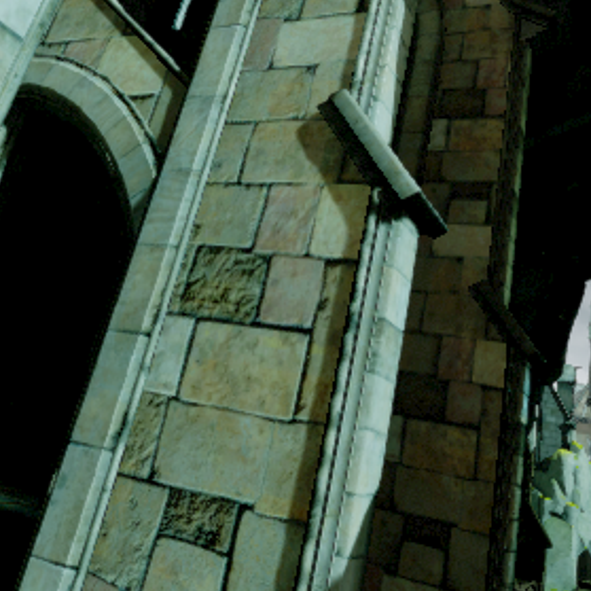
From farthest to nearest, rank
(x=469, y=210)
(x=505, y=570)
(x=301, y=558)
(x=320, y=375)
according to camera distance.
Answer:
1. (x=469, y=210)
2. (x=505, y=570)
3. (x=320, y=375)
4. (x=301, y=558)

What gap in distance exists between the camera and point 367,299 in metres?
5.59

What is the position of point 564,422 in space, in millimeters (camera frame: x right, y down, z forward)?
(16763, 7357, 43726)

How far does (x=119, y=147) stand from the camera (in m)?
7.42

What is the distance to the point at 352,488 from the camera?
5324 mm

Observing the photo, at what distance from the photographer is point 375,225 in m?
5.71

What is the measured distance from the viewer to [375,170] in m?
5.76

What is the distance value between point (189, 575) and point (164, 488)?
0.66m

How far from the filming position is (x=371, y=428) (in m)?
5.47

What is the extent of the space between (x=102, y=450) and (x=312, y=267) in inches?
91.1

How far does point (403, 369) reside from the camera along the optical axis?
11.4 m

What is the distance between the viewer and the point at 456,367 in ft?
36.1

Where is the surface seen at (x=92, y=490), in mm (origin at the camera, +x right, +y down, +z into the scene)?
(-1635, 1492, 6143)

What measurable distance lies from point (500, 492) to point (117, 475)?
6169mm

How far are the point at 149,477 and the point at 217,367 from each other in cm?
99

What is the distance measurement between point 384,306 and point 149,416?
2222 millimetres

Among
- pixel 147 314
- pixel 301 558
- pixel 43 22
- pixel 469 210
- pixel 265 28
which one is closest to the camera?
pixel 43 22

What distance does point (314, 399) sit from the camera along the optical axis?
18.1 ft

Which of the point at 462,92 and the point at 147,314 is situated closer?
the point at 147,314

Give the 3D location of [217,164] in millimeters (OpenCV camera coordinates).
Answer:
(-768, -1347, 6692)

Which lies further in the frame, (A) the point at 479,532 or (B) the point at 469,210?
(B) the point at 469,210

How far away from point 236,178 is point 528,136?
34.8 ft

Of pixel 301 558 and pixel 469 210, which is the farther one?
pixel 469 210
